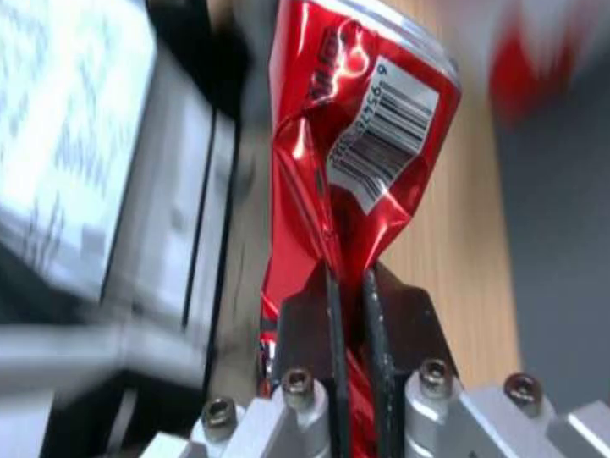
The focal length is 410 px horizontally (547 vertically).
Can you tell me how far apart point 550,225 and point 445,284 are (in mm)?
129

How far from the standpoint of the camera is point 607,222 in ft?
1.249

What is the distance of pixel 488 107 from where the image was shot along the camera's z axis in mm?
528

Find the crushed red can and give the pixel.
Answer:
(348, 157)

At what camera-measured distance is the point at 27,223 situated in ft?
6.267

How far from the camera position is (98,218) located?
2.143 m

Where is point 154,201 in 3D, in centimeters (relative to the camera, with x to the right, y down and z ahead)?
(-84.1, -11.2, 231.6)

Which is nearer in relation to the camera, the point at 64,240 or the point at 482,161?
the point at 482,161

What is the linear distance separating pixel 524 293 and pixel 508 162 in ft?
0.411

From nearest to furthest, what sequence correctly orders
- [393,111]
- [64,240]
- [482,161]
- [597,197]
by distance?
[393,111] → [597,197] → [482,161] → [64,240]

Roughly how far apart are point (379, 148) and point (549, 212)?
1.242ft

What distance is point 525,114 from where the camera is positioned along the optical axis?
19.03 inches

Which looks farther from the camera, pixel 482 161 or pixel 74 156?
pixel 74 156

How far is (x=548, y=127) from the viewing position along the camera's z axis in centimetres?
45.7

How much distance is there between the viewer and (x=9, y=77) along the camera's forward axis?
1997 mm

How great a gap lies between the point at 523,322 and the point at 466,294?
2.94 inches

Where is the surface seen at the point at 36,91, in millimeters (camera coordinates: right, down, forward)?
(-1326, -507, 2066)

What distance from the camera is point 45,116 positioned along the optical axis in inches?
81.43
